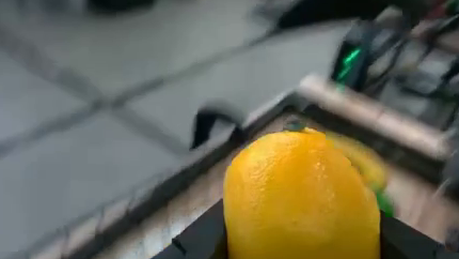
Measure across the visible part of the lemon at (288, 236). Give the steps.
Actual span ≈ 3.6 cm
Edges: (227, 236), (378, 236)
Span in the image = 378 - 227 = 151 px
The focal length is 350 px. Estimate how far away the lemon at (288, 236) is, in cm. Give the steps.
Depth = focal length × actual span / span in the image = 350 × 3.6 / 151 = 8.3 cm
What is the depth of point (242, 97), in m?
2.442
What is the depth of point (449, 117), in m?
2.468
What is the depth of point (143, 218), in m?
0.421
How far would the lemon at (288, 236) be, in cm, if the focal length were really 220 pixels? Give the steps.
Depth = focal length × actual span / span in the image = 220 × 3.6 / 151 = 5.2 cm
